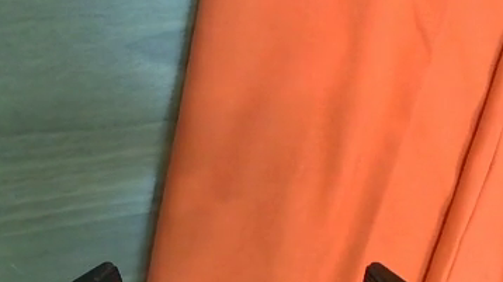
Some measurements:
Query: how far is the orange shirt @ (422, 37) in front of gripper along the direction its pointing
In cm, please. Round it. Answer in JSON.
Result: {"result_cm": 11}
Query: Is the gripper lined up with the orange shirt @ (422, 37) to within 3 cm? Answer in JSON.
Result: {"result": false}
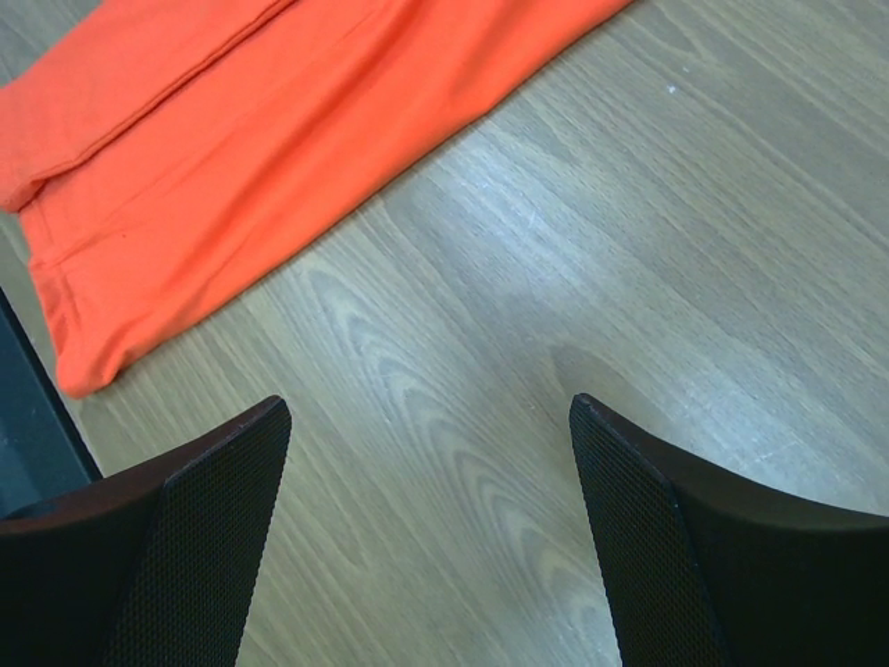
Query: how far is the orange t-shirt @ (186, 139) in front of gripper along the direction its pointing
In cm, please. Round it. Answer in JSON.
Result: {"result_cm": 23}
